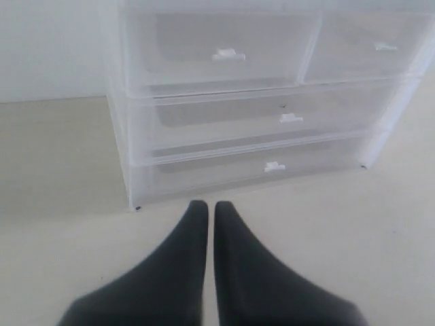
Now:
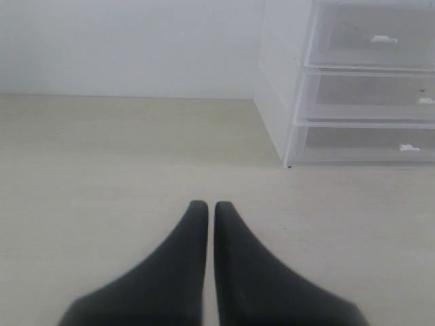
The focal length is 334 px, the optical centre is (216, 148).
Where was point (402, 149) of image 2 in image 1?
[266, 170]
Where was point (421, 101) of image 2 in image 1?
[283, 118]
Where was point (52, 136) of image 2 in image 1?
out of view
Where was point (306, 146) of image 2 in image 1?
[155, 183]
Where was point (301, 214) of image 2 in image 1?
hidden
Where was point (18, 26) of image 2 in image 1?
out of view
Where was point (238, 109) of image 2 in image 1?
[83, 115]
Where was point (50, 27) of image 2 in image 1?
out of view
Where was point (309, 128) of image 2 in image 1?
[152, 166]
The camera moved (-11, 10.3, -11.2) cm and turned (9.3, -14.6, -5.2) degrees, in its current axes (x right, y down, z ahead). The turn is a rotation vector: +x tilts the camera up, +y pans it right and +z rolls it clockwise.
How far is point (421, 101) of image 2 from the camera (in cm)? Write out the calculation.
In image 1: (283, 118)
Lens distortion: small
With the camera's turn undone = (283, 118) rotated by (-9.3, 14.6, 5.2) degrees = (379, 183)
Shift in y = 183 − 101 = 82 px
Pixels from centre = 183 − 148 = 35 px
Depth = (focal length × move down − pixels from centre × move ahead) / shift = (334 × 10.3 − 35 × (-11.2)) / 82 = (3440.2 − (-392)) / 82 = 3832.2 / 82 = 46.7 cm
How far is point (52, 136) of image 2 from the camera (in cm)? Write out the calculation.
In image 1: out of view, so can't triangulate
Depth ≈ 54.8 cm
